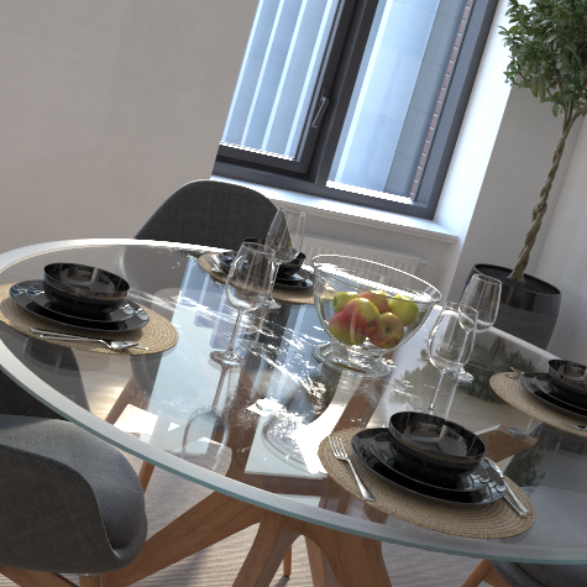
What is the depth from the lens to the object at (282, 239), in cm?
248.2
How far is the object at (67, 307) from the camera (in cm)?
203.3
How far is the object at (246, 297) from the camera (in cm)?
202.6
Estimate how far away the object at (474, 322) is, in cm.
235.8
